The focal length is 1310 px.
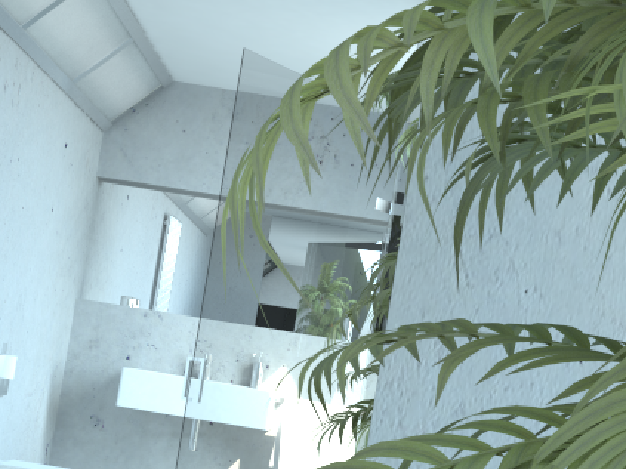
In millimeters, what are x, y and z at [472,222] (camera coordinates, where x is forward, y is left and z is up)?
(1943, -236, 17)

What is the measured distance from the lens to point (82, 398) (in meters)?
1.95

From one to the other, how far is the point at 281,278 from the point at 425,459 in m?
1.21

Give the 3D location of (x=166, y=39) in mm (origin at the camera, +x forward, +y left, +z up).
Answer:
(2006, 219, 291)

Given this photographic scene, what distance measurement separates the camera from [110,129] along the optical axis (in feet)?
6.54

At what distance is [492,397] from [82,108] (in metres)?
0.75

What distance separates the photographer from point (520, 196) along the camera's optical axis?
6.38 ft

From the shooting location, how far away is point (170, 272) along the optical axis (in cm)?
196

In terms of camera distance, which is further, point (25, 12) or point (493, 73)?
point (25, 12)

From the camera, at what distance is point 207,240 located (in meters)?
1.97

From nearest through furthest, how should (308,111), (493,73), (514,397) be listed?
(493,73) < (308,111) < (514,397)

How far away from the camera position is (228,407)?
1.94 metres

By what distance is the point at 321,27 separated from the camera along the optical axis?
6.56 feet

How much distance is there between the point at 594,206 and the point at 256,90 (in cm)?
91

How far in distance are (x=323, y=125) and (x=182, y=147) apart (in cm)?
21

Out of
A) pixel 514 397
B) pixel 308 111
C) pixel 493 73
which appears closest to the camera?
pixel 493 73

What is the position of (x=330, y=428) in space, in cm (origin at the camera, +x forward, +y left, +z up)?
(193, -3, -29)

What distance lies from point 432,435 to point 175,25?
4.36 feet

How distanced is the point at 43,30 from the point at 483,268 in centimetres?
75

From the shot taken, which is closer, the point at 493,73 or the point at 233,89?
the point at 493,73

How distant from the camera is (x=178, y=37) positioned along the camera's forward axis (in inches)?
79.0

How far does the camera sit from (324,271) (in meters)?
1.96
